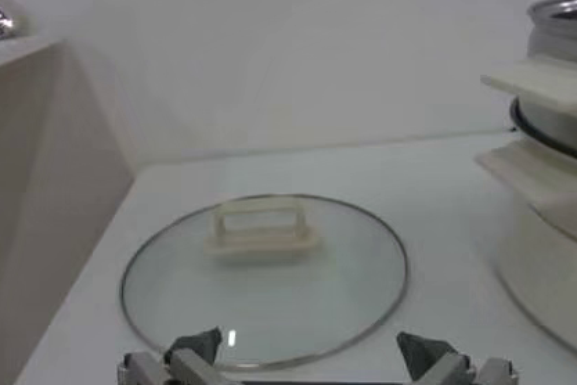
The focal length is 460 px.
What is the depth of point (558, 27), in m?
0.270
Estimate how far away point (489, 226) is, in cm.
48.9
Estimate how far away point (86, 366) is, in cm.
36.4
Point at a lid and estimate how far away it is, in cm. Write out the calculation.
Location: (281, 269)
Endpoints: (120, 289), (408, 275)
Apparent span = √((408 − 120)² + (289 − 275)²) = 288 px
Physical span ≈ 27.7 cm
Distance from the camera = focal length × physical span / apparent span = 460 × 27.7 / 288 = 44.2 cm
